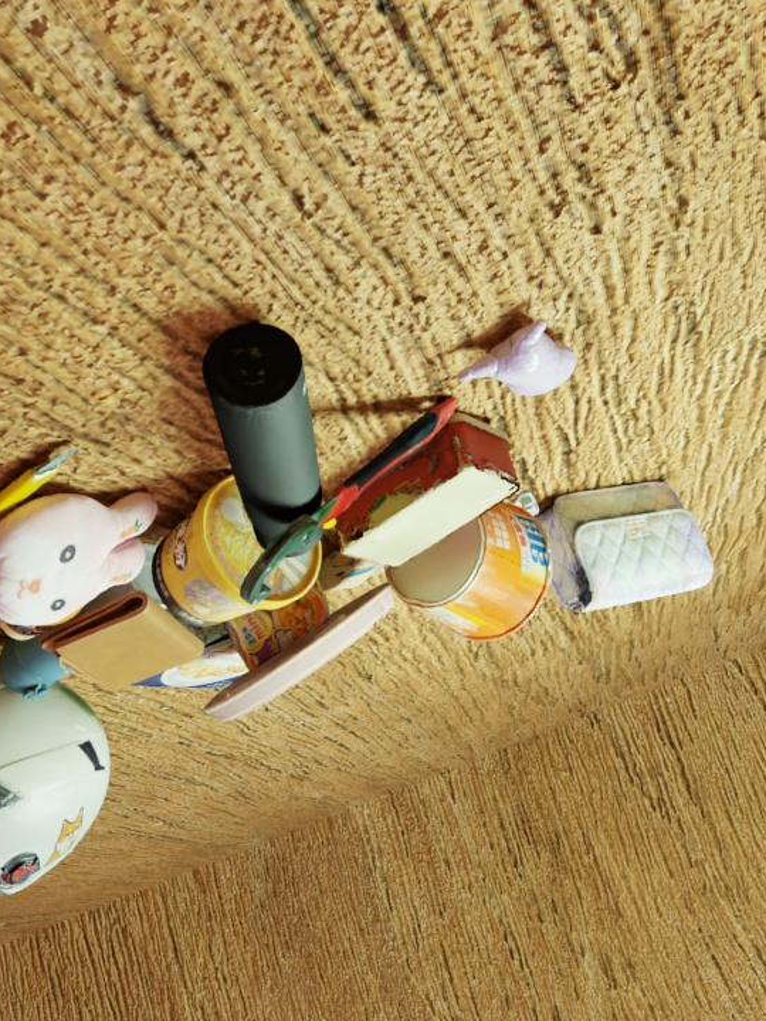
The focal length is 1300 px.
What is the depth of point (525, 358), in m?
1.028
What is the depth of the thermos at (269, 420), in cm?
97.4
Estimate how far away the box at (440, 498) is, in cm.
118.5
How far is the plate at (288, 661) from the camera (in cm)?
132.7
